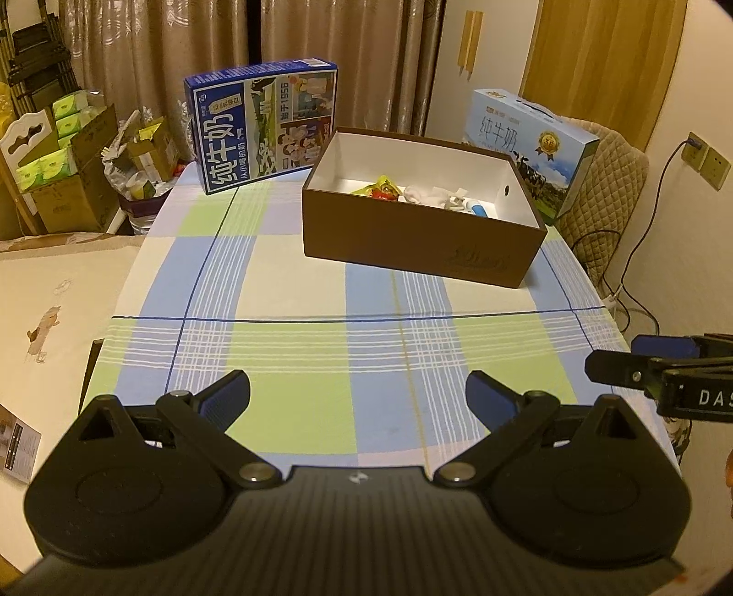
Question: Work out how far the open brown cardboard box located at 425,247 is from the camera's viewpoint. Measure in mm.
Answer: Its depth is about 472 mm.

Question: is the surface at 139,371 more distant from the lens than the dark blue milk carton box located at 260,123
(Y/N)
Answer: N

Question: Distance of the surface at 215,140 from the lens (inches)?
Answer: About 21.1 in from the camera.

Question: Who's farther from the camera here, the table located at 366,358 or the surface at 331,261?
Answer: The surface at 331,261, it's more distant.

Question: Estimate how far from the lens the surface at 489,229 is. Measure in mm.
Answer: It's 432 mm away.

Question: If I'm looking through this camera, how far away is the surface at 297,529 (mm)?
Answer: Around 45 mm.

